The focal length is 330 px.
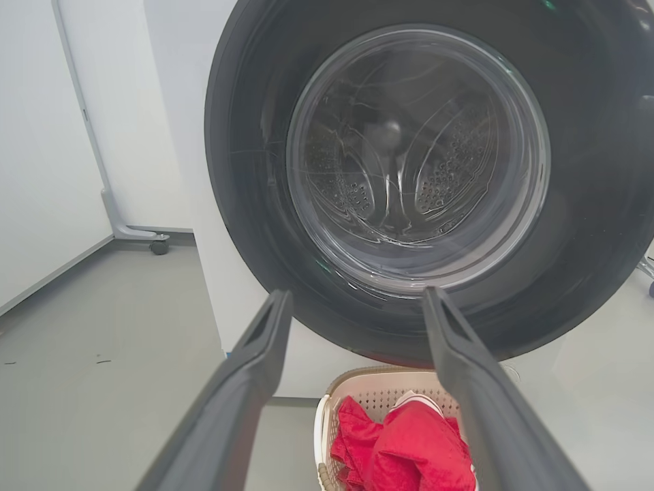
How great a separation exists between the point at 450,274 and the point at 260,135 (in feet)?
1.001

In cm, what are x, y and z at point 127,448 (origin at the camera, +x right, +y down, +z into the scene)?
(-33.9, 34.4, 55.8)

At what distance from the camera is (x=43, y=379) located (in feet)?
2.311

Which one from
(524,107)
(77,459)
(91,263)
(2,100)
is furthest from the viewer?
(91,263)

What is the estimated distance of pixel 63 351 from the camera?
781 millimetres

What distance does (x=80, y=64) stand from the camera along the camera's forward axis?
39.02 inches

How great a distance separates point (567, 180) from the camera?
347mm

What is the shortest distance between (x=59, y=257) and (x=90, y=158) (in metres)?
0.326

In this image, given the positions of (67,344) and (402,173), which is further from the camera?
(67,344)

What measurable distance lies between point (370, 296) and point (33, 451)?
0.633 meters

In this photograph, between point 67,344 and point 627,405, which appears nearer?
point 627,405

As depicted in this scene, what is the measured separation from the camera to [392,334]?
428mm

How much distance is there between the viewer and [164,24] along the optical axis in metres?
0.380

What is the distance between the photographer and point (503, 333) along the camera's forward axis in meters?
0.390

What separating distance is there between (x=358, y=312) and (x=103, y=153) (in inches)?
42.79

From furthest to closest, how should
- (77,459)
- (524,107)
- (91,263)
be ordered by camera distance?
(91,263) → (77,459) → (524,107)

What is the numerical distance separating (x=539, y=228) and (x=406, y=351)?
0.222m

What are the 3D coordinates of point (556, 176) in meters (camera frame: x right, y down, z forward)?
(0.258, -0.077, 0.354)

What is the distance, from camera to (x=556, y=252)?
37.2 centimetres

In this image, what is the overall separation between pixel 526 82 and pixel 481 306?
264 millimetres

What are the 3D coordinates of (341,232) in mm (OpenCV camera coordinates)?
(23, -17, 485)

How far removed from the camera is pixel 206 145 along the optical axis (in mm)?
396

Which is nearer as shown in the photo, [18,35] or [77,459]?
[77,459]
